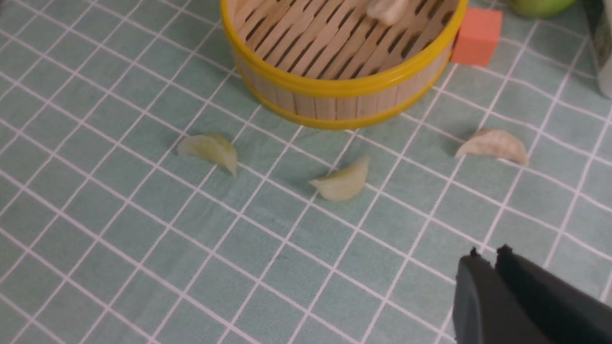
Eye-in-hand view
In camera coordinates, the surface at (279,327) has a depth of 36.1 cm.
The distance between the lens and the surface at (592,115) is 41.0 cm.
The surface at (447,110) sits 42.5 cm from the camera.
The surface at (210,324) lies at roughly 36.7 cm from the camera.
From the surface at (279,327) to the surface at (531,328) it is 30.1 cm.
The depth of the surface at (318,63) is 42.9 cm.
As for the surface at (110,250) and the surface at (531,328), the farther away is the surface at (110,250).
